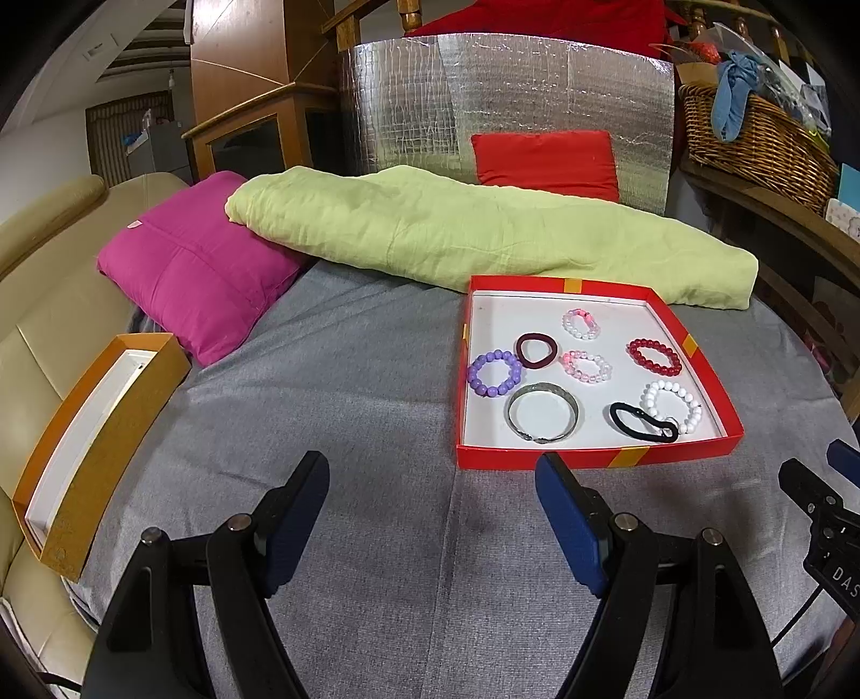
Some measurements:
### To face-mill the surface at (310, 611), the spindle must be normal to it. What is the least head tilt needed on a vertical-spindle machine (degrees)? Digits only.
0

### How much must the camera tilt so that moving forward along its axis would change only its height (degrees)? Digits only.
52

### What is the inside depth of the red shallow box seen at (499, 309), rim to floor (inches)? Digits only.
1

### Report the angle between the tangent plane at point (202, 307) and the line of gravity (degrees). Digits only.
48

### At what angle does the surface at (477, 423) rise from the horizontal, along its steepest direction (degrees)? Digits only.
1

